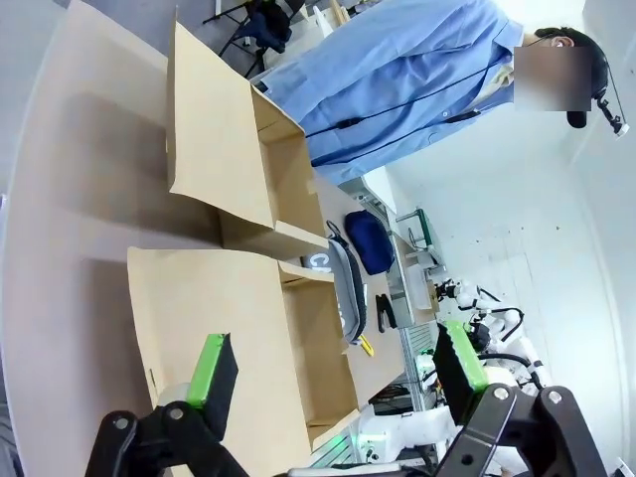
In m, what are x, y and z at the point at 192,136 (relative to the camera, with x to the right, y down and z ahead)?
(-0.124, -0.106, 0.332)

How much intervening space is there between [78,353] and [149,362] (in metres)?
0.072

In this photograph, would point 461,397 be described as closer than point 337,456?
Yes

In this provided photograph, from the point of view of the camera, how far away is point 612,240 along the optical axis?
265.1cm

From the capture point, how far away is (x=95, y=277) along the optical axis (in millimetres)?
294

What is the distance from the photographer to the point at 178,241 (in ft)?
1.352

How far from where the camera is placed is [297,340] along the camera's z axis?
1.972 feet

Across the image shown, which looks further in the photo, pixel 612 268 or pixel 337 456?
pixel 612 268

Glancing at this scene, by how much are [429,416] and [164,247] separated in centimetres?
93.7

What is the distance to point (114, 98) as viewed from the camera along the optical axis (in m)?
0.359

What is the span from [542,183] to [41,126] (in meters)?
4.039

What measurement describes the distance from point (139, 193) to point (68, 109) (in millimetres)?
128

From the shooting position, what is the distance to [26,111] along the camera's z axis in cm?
24.6

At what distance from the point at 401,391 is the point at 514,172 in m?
2.601

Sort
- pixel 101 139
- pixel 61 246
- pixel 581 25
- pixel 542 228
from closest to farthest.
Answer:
pixel 61 246 < pixel 101 139 < pixel 581 25 < pixel 542 228

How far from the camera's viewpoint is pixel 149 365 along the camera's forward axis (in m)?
0.257

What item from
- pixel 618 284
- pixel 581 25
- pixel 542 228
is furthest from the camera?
pixel 542 228

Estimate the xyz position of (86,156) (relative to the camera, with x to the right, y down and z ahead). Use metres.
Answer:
(-0.238, -0.090, 0.311)

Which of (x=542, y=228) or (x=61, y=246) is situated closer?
(x=61, y=246)

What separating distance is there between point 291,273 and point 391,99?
543mm

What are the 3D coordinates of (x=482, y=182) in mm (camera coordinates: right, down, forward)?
(1765, -658, 3558)

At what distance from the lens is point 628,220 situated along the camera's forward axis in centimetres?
239.5

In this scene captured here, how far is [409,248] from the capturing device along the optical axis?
105.28 inches
